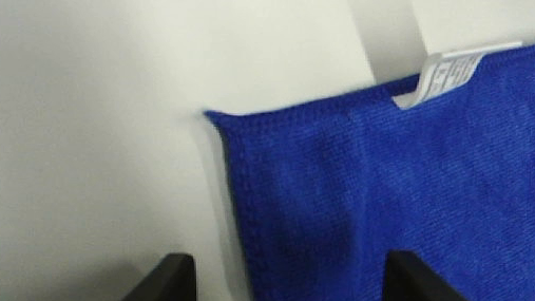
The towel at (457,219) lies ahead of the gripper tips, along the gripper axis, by 1.8 in.
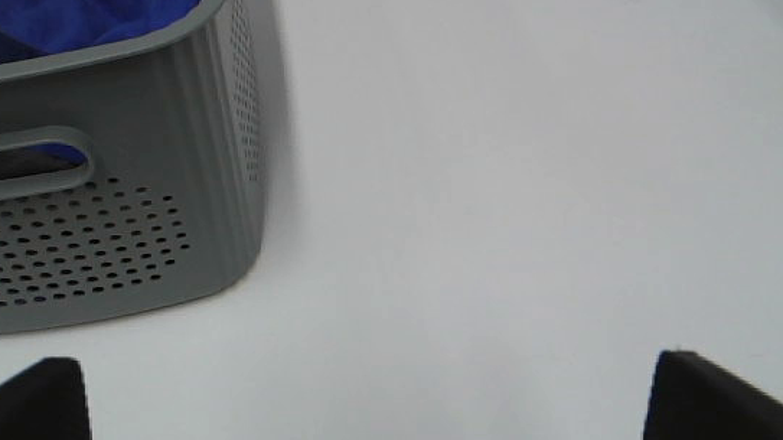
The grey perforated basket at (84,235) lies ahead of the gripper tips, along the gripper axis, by 9.2 in.
